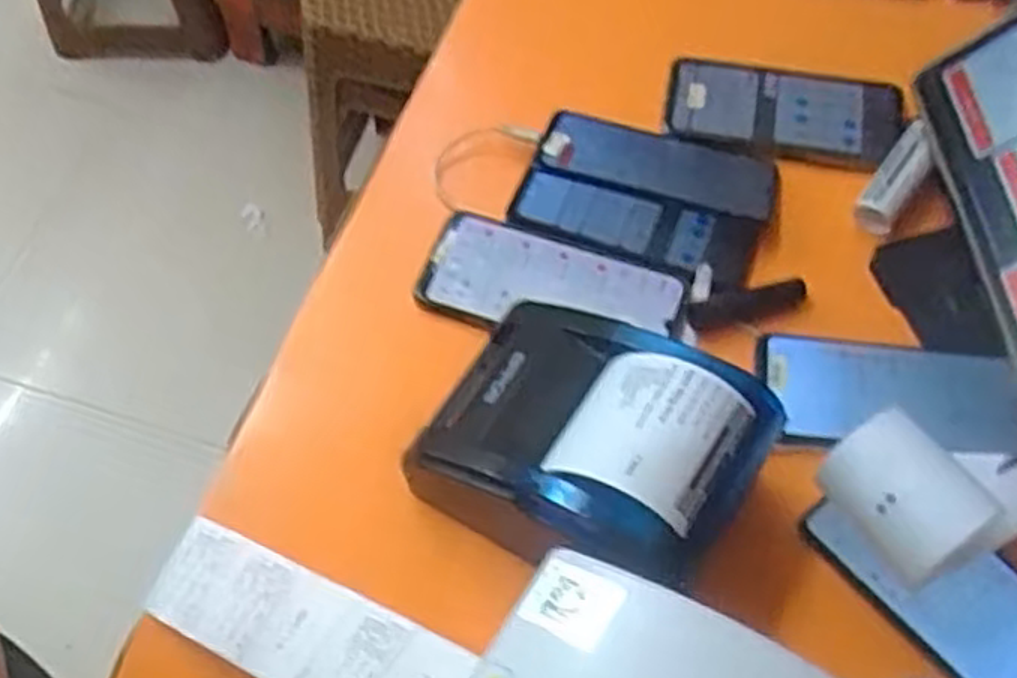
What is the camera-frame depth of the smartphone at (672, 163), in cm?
66.2
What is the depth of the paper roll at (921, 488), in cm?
53.0
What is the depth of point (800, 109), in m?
0.686
